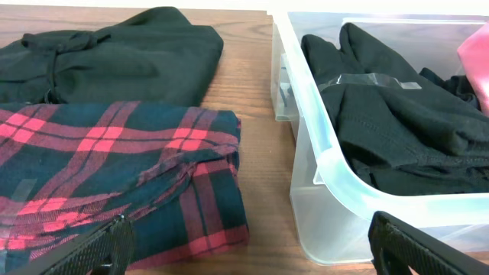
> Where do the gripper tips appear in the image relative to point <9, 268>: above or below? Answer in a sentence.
In the image, the gripper tips are above point <9, 268>.
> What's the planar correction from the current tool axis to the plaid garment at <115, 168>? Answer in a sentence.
Move the gripper 10.7 centimetres to the left and 4.0 centimetres down.
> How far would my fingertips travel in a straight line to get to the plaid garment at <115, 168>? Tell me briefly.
Close to 15.3 centimetres.
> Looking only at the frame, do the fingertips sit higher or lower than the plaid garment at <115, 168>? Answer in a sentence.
In the frame, the fingertips appear lower than the plaid garment at <115, 168>.
